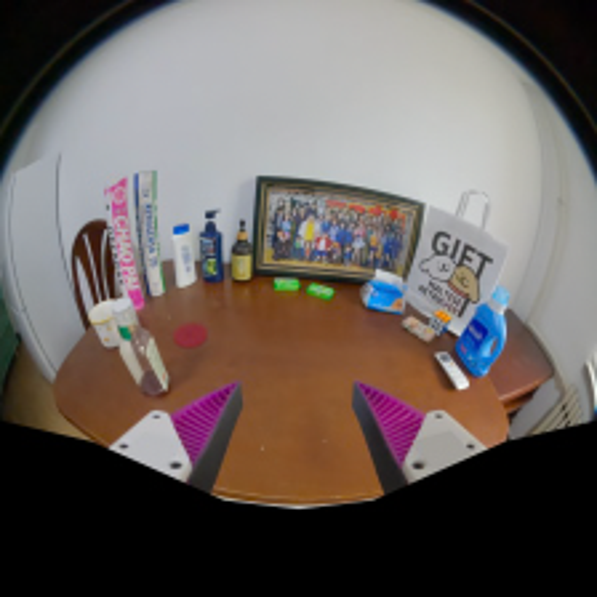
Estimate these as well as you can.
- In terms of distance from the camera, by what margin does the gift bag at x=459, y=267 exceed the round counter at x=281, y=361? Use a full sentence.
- Along the depth axis, the gift bag at x=459, y=267 lies beyond the round counter at x=281, y=361 by 7.8 centimetres.
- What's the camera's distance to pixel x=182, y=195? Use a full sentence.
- The camera is separated from pixel x=182, y=195 by 73.2 centimetres.
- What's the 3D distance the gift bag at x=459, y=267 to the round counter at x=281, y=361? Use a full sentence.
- The direct distance between the gift bag at x=459, y=267 and the round counter at x=281, y=361 works out to 57.1 centimetres.
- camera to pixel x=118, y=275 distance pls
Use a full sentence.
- Pixel x=118, y=275 sits 48.7 centimetres from the camera.
